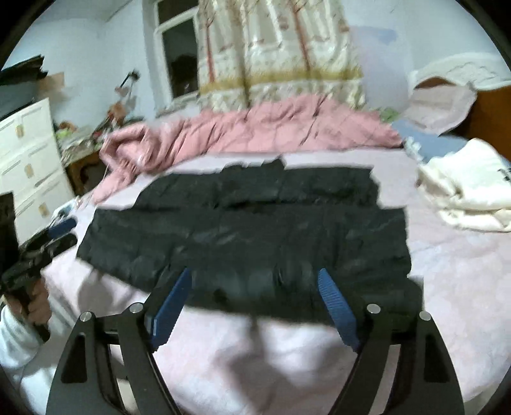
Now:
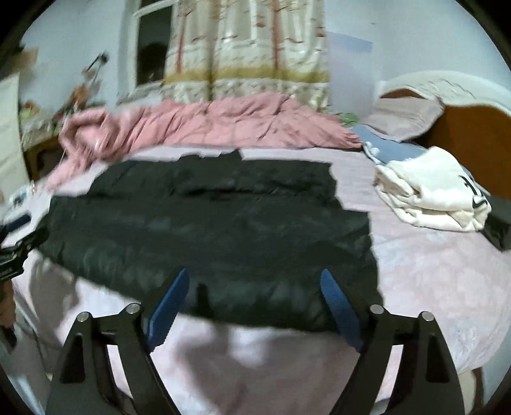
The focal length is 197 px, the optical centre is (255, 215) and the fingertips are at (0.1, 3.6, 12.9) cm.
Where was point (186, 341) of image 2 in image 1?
[227, 346]
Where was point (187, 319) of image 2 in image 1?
[229, 324]
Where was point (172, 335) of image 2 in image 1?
[213, 340]
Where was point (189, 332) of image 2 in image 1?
[230, 337]
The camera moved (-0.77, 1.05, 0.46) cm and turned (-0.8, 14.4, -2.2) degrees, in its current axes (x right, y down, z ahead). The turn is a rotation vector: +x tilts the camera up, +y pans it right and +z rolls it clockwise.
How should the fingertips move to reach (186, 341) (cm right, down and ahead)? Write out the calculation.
Same point in image 1: (227, 346)
Lens distortion: too large to triangulate
Depth by eye ≈ 13.6 cm
Right of the camera ≈ -5.8 cm
Down from the camera ≈ 10.8 cm
Offset = (right, down, depth) − fingertips = (-5.8, 10.8, 13.6) − (0.1, 3.6, 12.9) = (-5.9, 7.2, 0.7) cm
Is that point where the fingertips would close? no
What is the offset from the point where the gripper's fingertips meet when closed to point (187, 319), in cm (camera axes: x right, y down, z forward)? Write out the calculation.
Same point in image 1: (229, 324)
Lens distortion: too large to triangulate
Depth by eye ≈ 15.4 cm
Right of the camera ≈ -6.2 cm
Down from the camera ≈ 9.5 cm
Offset = (right, down, depth) − fingertips = (-6.2, 9.5, 15.4) − (0.1, 3.6, 12.9) = (-6.3, 5.9, 2.5) cm
Is that point where the fingertips would close? no
